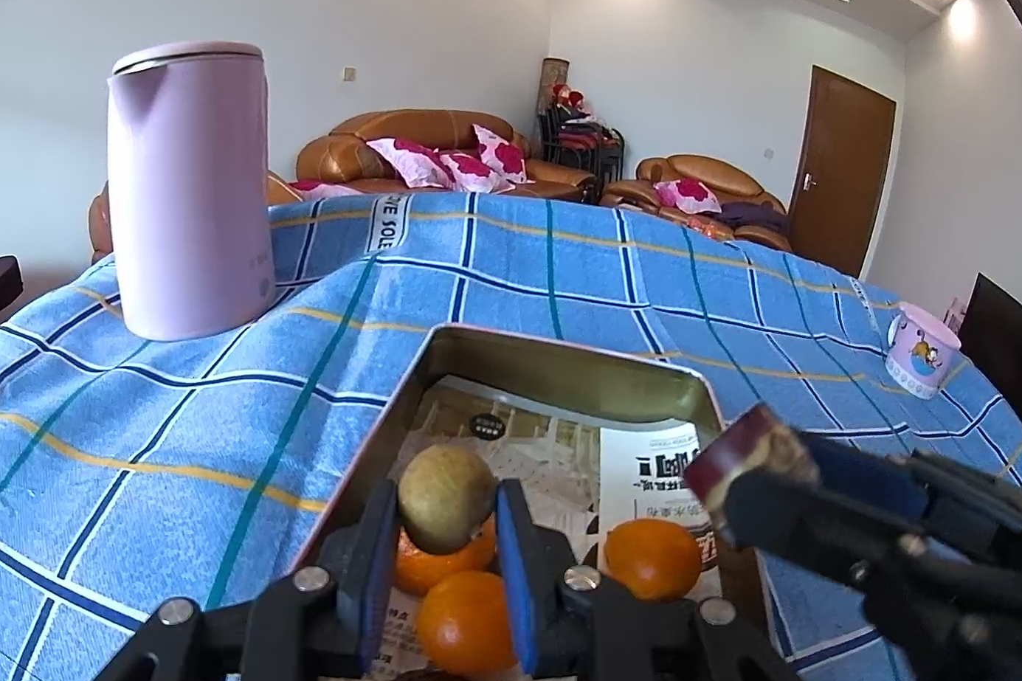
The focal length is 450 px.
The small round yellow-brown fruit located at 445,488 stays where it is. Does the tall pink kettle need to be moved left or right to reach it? Right.
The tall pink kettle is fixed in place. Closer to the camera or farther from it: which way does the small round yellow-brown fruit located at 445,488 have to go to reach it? Farther.
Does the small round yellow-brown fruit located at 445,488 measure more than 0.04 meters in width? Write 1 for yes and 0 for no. 0
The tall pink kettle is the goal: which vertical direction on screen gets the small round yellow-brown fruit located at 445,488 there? Up.
